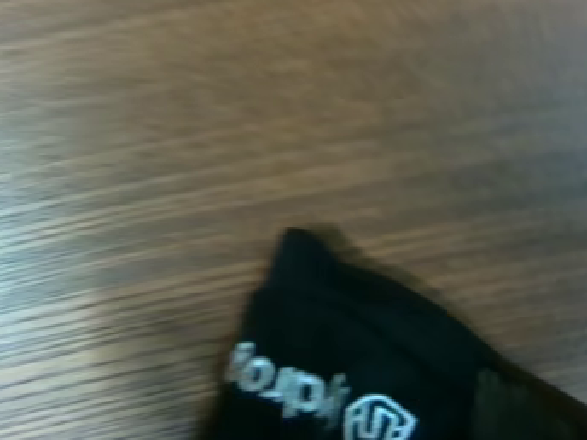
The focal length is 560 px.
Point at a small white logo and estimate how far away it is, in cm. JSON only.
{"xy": [377, 423], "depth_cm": 13.4}
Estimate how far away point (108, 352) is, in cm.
14.0
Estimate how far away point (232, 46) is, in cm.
14.3
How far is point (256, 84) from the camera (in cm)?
14.3
